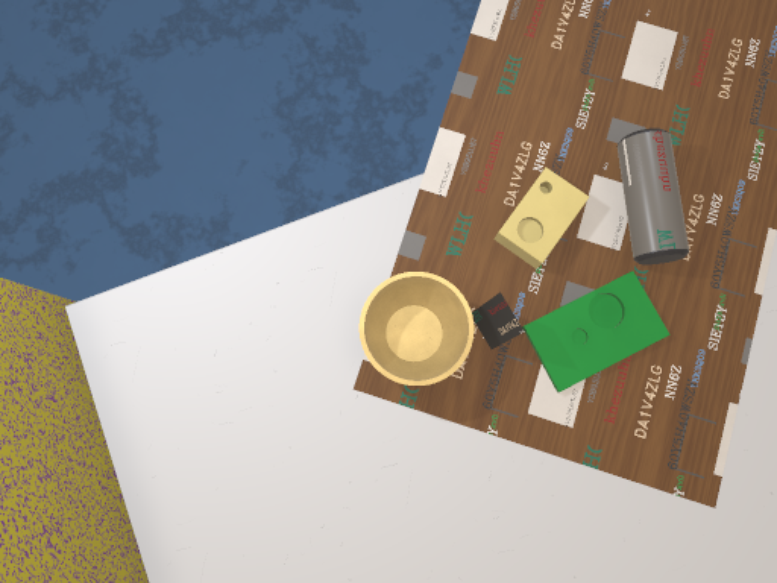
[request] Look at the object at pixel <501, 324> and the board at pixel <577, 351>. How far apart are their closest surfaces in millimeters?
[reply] ~18 mm
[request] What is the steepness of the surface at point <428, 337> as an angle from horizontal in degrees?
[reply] ~0°
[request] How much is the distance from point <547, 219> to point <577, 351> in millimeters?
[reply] ~140 mm
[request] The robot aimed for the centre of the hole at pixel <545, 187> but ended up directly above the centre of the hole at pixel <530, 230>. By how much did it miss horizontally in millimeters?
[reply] ~49 mm
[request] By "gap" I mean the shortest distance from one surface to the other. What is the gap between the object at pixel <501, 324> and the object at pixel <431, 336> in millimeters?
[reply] ~21 mm
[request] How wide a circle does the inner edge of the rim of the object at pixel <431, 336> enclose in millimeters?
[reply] ~101 mm
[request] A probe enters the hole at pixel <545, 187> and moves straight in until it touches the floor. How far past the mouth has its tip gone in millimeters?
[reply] ~15 mm
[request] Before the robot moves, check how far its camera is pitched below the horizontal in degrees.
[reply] ~80°
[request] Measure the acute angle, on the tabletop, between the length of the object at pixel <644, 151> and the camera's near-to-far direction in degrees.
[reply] ~6°
